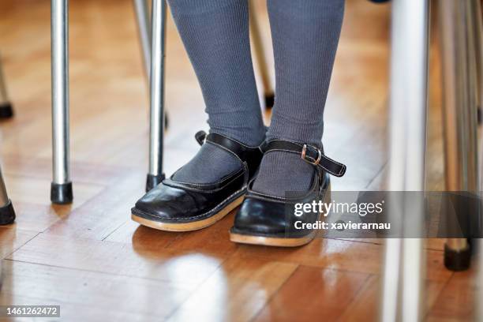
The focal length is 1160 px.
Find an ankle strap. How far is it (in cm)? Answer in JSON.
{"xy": [306, 155], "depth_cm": 154.5}
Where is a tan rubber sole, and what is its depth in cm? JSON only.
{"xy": [189, 224], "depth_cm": 156.1}
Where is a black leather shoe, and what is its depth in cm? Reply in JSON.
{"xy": [198, 197], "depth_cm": 157.9}
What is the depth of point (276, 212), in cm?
150.5
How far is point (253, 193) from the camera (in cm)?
153.4
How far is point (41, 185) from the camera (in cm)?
177.3
